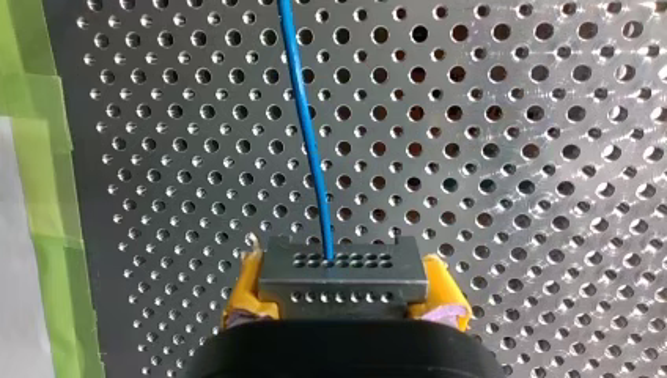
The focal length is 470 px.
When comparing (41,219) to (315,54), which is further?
(41,219)

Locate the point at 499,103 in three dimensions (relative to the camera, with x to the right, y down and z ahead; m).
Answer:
(0.086, -0.052, 0.248)

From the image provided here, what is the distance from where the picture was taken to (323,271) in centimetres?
11.4

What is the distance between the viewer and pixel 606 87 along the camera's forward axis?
237 mm

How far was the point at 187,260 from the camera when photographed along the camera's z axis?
314mm

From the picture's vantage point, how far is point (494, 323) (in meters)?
0.295

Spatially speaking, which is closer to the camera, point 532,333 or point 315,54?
point 315,54

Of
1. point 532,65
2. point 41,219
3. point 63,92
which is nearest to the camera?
point 532,65

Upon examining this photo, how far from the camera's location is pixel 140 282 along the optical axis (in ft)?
1.073

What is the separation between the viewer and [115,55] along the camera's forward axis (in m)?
0.276

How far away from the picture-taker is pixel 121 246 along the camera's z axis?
32.0 cm

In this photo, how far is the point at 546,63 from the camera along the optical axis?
0.238 m

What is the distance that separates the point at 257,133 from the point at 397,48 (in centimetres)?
9.3

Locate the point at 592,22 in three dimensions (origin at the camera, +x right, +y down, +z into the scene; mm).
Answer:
(124, -86, 229)

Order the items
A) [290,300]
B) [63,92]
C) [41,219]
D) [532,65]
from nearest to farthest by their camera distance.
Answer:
[290,300] < [532,65] < [63,92] < [41,219]

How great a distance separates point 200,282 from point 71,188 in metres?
0.104

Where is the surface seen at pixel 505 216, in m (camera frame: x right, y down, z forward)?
(0.096, 0.008, 0.268)

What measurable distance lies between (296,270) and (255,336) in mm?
33

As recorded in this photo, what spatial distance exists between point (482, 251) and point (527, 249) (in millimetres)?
25

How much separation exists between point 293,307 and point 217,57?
7.70 inches

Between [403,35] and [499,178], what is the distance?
0.093 metres

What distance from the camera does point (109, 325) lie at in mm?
344
